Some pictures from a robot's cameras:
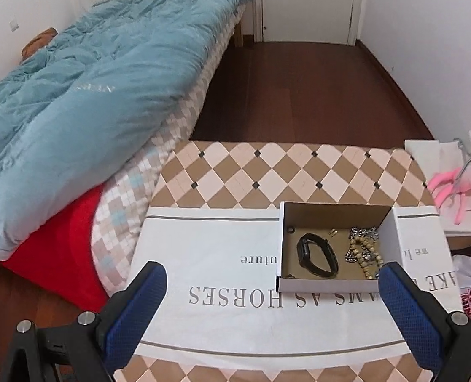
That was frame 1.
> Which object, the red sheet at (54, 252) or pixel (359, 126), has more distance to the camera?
pixel (359, 126)
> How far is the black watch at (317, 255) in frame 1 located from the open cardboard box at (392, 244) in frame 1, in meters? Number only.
0.122
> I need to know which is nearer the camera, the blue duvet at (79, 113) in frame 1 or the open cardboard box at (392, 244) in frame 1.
open cardboard box
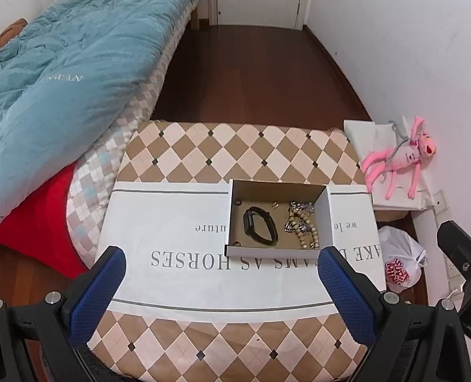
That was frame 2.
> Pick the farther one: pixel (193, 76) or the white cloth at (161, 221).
pixel (193, 76)
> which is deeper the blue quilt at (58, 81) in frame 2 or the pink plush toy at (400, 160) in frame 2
pink plush toy
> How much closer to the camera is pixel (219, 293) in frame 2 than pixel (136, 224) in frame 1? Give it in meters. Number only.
0.094
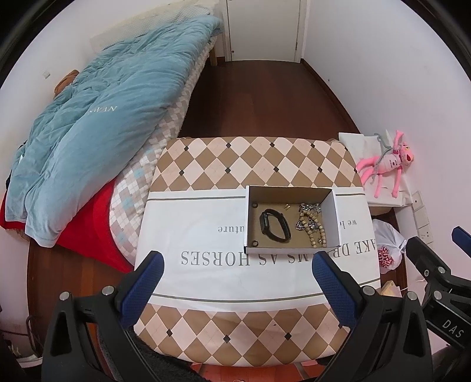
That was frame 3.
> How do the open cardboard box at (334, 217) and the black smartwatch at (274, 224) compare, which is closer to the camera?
open cardboard box
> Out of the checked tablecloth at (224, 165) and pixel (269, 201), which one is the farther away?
checked tablecloth at (224, 165)
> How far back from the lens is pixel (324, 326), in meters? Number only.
0.273
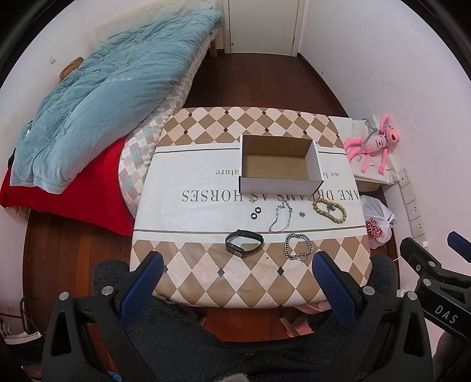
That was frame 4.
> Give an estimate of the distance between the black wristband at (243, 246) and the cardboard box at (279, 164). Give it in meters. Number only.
0.223
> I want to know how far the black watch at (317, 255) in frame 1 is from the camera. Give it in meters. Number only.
0.390
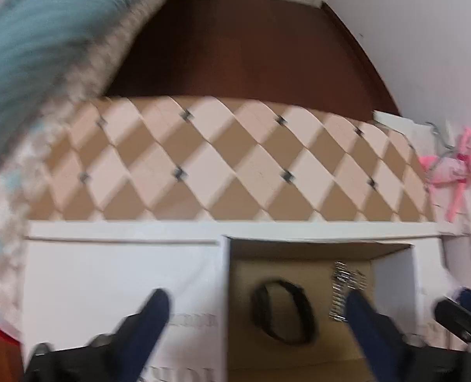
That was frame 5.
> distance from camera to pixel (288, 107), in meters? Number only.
0.315
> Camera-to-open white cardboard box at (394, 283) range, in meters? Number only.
0.189
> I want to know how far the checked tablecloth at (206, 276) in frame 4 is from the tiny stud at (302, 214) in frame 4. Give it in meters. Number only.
0.248
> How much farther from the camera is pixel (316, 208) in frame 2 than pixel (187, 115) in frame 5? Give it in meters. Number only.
0.156
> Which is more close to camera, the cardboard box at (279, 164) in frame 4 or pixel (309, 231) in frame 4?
pixel (309, 231) in frame 4
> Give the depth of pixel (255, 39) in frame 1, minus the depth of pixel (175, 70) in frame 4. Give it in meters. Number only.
1.522
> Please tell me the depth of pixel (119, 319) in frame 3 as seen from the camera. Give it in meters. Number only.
0.053
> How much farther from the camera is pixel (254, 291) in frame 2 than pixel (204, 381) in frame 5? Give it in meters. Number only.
0.207
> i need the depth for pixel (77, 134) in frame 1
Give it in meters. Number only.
0.414
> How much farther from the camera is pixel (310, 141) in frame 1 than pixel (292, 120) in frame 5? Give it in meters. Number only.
0.900
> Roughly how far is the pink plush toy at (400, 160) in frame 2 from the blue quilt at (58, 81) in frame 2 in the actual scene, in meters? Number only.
1.166
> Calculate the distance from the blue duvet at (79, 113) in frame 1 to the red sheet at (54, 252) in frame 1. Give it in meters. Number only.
0.274
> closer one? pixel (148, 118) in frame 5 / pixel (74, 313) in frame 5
pixel (74, 313) in frame 5
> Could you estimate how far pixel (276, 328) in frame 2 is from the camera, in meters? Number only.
0.348
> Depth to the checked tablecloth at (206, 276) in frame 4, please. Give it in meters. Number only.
0.340
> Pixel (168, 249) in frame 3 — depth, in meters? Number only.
0.366
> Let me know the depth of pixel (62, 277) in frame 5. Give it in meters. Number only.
0.199
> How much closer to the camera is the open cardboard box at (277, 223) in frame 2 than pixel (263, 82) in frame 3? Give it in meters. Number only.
1.001
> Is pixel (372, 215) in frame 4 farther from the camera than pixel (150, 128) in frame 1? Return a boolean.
True
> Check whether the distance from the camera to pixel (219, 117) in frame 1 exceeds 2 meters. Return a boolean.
False
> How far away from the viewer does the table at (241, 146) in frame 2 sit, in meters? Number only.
0.531
